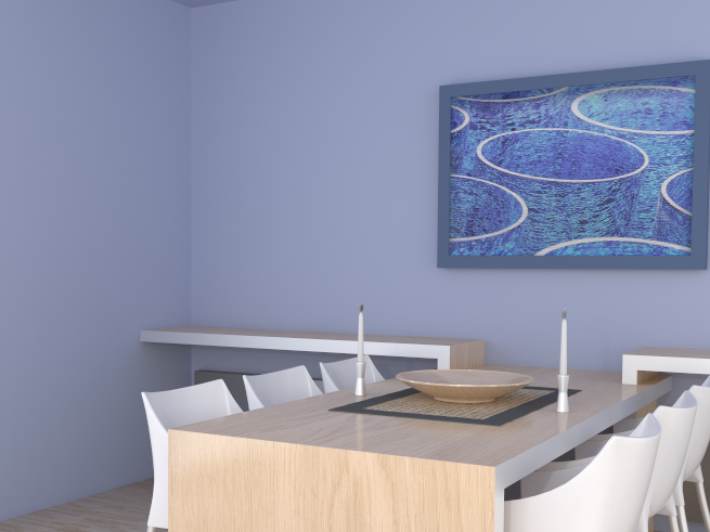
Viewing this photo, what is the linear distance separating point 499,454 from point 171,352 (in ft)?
10.9

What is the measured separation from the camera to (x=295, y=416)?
3046 mm

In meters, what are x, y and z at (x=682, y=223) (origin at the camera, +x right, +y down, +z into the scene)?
(1.43, -0.18, 4.31)

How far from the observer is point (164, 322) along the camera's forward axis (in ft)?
17.8

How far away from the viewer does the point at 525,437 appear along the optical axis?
2.73 m

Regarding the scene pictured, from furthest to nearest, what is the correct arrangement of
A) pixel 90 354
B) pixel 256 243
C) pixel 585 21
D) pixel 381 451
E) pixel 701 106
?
pixel 256 243, pixel 90 354, pixel 585 21, pixel 701 106, pixel 381 451

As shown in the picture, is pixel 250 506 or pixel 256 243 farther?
pixel 256 243

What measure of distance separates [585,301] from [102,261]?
244cm

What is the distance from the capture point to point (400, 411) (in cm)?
318

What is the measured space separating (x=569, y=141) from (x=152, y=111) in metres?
2.28

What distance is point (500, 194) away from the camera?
4694 mm

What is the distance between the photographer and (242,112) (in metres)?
5.48

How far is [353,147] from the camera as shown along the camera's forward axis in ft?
16.9

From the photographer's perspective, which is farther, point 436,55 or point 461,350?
point 436,55

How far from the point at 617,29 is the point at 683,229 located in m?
0.97

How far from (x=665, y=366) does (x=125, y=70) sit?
3.11 m

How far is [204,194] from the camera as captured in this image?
5604 millimetres

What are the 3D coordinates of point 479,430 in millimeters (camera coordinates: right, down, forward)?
(366, 485, 2828)

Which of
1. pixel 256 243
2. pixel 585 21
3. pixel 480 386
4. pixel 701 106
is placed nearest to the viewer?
pixel 480 386

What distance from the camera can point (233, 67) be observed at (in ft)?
18.1

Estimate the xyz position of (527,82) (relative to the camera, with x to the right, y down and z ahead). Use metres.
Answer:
(0.81, -0.86, 4.63)

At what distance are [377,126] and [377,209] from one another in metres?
0.43

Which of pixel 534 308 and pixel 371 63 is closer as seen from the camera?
pixel 534 308
